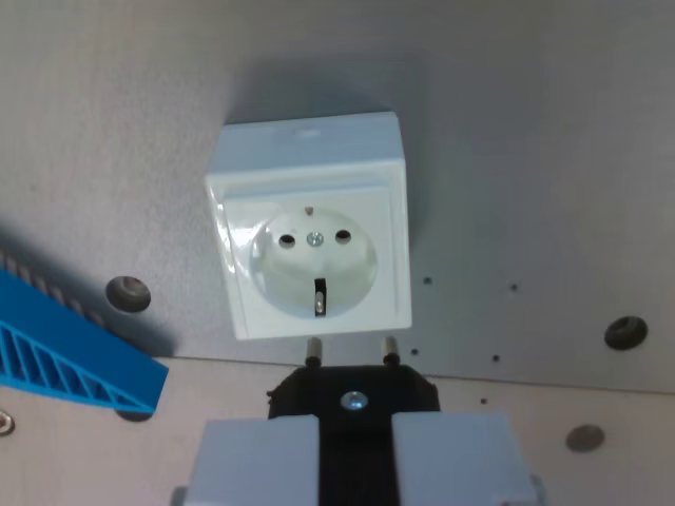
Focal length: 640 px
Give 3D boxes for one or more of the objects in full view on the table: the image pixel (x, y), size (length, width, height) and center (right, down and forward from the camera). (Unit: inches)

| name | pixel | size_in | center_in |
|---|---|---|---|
| white power socket | [310, 215] | [2.3, 2.3, 2.0] | [-0.3, -0.5, 8.8] |

